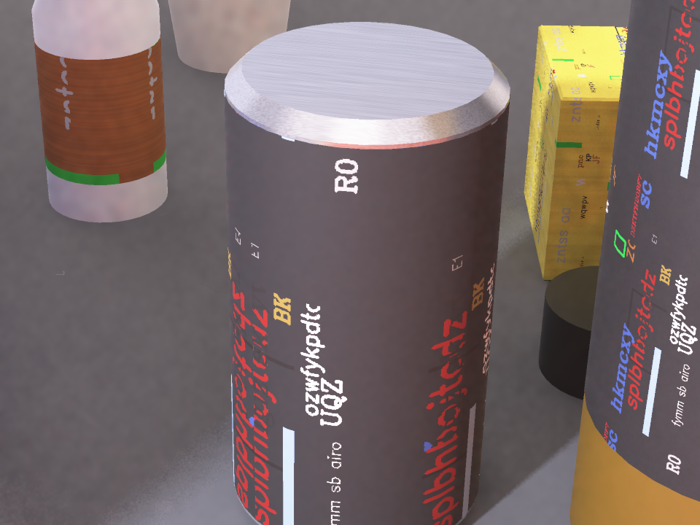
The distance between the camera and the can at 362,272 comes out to 13.0 inches.
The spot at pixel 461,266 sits 13.3 inches from the camera.
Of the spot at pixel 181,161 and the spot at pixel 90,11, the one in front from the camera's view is the spot at pixel 90,11.
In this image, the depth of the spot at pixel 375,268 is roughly 13.0 inches.
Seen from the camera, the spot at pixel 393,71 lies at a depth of 13.3 inches.
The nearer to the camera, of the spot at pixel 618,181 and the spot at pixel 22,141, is the spot at pixel 618,181.
